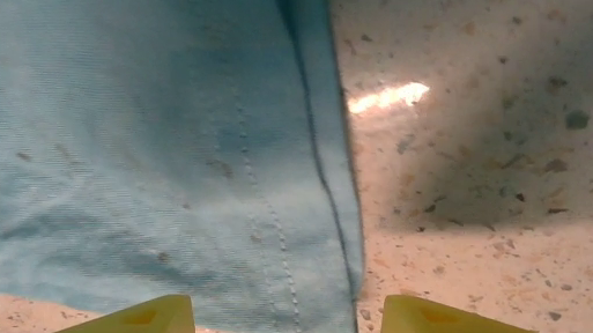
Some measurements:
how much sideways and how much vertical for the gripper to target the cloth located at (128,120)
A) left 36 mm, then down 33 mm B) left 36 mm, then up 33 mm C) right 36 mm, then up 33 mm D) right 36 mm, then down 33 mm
B)
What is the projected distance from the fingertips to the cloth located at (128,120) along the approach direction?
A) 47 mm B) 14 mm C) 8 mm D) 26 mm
D)
